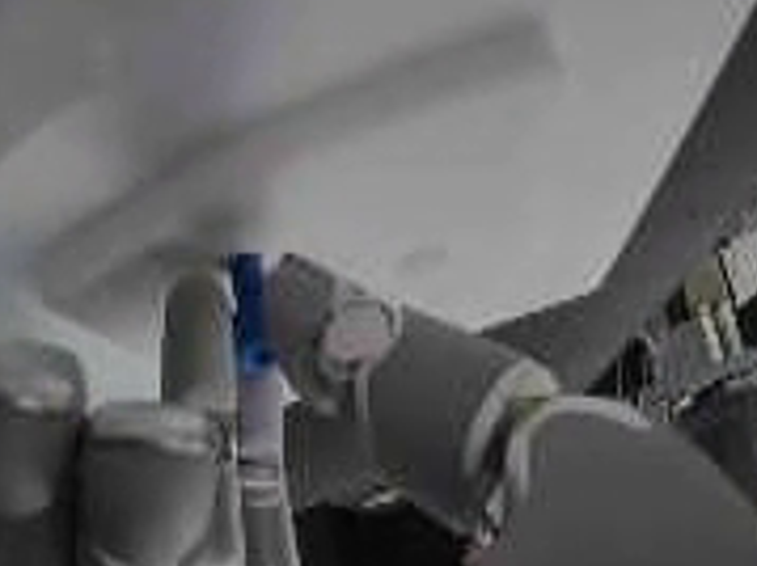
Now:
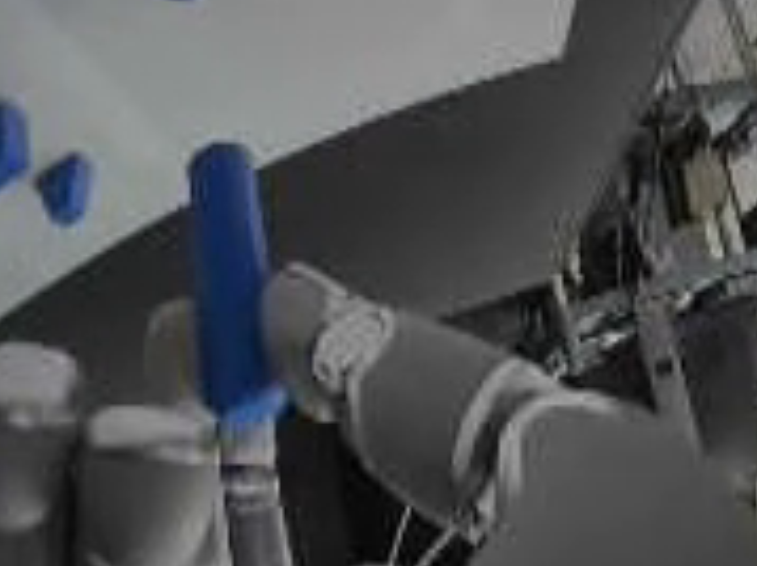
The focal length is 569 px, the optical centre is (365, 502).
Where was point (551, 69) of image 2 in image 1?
[590, 296]
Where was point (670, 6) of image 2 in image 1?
[707, 235]
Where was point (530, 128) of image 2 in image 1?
[560, 334]
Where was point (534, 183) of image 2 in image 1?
[557, 365]
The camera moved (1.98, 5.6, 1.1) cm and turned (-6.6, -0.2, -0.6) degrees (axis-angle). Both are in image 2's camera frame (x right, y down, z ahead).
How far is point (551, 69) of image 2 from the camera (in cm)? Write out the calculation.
Same point in image 1: (590, 296)
Lens distortion: too large to triangulate
Estimated depth ~ 22.7 cm
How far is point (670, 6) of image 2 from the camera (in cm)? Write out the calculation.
Same point in image 1: (707, 235)
Lens distortion: too large to triangulate
Estimated depth ~ 19.0 cm
